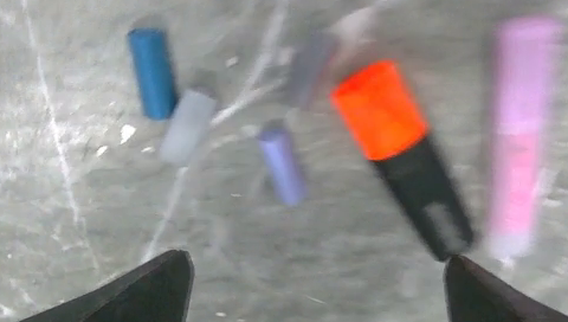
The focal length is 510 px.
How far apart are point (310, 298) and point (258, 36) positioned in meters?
0.132

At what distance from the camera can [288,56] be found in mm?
199

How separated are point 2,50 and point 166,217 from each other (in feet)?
0.279

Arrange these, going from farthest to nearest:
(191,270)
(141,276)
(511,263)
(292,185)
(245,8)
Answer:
(511,263) → (292,185) → (245,8) → (191,270) → (141,276)

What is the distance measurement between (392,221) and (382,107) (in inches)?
2.67

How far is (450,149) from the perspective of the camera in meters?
0.225

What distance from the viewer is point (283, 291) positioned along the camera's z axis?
25.0 centimetres

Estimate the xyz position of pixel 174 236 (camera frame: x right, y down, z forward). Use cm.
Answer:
(-4.7, 3.3, 22.9)

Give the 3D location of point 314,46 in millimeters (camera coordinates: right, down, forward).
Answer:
(12, -42, 191)

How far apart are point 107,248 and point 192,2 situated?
0.111 m

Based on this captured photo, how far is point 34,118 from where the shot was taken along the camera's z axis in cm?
20.0

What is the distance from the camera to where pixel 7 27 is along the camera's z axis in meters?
0.185

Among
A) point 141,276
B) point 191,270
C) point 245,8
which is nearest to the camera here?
point 141,276

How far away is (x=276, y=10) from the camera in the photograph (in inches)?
7.53

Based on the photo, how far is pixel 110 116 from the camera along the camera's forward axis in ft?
0.665

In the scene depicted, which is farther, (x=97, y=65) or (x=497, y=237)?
(x=497, y=237)

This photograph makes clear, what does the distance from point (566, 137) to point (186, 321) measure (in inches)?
8.01

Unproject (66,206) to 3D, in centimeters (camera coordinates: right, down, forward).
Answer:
(-8.8, 1.9, 21.7)

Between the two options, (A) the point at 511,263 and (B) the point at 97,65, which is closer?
(B) the point at 97,65

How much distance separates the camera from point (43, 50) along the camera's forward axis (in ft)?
0.622

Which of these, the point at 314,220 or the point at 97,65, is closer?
the point at 97,65

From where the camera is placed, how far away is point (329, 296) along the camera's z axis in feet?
0.838

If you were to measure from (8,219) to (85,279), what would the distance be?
0.134ft
